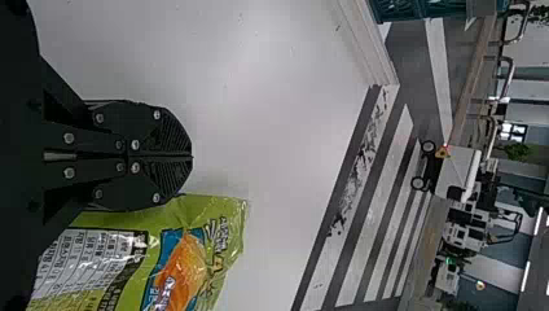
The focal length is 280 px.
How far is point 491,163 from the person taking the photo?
7.56 m

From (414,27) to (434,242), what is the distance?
227.26 inches

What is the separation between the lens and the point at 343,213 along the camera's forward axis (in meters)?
2.39

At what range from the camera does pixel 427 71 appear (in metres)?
3.50

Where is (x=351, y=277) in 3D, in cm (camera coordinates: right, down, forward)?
(75.0, 127.9, 289.4)

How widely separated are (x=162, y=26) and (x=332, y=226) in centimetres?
223.9

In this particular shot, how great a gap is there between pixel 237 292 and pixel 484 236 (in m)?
9.75

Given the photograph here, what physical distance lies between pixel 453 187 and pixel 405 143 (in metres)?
1.01

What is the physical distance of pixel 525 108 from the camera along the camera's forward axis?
11582 mm

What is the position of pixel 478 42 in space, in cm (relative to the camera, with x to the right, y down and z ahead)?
(428.6, -241.1, 598.6)

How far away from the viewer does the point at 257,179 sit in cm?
30.2

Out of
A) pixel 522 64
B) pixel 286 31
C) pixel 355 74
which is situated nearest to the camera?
pixel 286 31

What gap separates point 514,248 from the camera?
33.900ft

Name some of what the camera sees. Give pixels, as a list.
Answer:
- green bag (223, 230)

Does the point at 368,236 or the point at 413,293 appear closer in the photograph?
the point at 368,236

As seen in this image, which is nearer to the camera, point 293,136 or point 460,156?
point 293,136

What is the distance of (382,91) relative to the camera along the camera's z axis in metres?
2.49

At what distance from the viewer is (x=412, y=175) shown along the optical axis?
398.0cm
